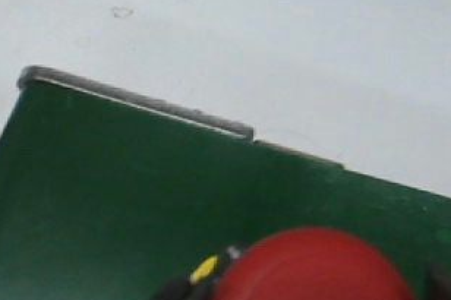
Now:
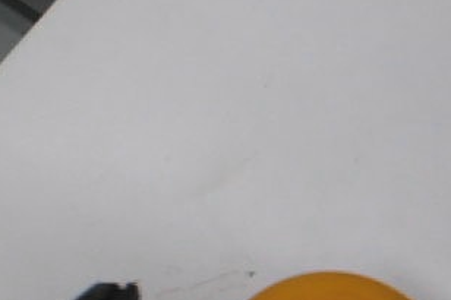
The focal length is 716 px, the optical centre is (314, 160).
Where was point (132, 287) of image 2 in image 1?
on the gripper
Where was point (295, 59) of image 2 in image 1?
out of view
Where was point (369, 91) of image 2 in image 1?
out of view
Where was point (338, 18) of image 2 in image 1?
out of view
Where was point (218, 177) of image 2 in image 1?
out of view
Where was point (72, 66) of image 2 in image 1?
out of view
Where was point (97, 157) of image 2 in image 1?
out of view
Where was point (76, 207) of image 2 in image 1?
out of view
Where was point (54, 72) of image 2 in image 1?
out of view
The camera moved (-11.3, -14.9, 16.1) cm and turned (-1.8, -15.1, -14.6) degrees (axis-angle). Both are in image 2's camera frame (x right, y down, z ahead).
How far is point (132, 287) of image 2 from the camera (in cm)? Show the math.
Same point in image 1: it moves with the camera, so can't triangulate
Depth ≈ 12.1 cm
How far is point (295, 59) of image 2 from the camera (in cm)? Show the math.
Same point in image 1: out of view, so can't triangulate
Depth ≈ 20.3 cm
